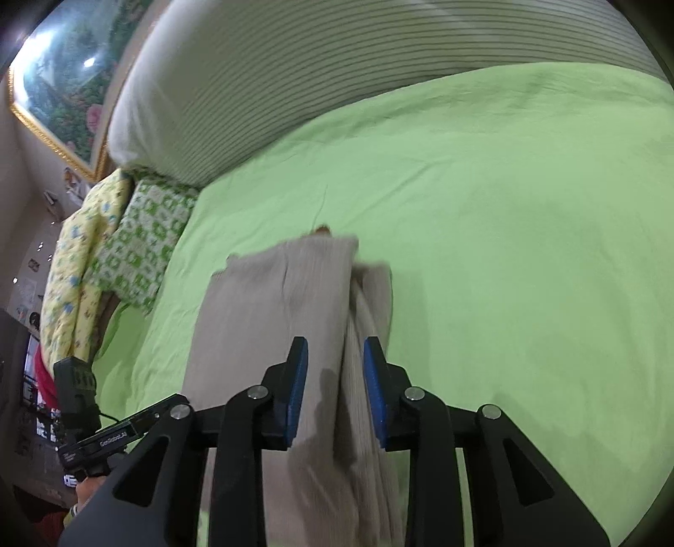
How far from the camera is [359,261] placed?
24.0 cm

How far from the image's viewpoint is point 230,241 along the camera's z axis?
1.270ft

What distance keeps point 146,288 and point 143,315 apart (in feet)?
0.254

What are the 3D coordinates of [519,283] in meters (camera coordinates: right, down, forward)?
(0.132, 0.004, 0.151)

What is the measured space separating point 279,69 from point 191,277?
1.246 feet

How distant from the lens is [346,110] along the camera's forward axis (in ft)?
0.999

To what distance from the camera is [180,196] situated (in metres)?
0.531

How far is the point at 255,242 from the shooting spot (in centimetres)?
34.6

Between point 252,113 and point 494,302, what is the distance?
1.366 feet

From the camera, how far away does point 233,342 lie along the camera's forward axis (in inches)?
8.82

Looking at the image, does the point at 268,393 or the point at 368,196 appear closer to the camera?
the point at 268,393

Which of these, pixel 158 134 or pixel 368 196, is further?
pixel 158 134

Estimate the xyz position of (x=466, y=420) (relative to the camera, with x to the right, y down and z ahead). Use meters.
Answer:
(0.044, 0.048, 0.069)

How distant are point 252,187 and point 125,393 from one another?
553 mm

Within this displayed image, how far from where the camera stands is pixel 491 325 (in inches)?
6.08

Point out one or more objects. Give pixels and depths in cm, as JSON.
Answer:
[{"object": "striped bolster", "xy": [337, 84], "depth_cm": 28.9}]

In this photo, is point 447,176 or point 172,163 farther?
point 172,163

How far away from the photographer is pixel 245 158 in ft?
1.445
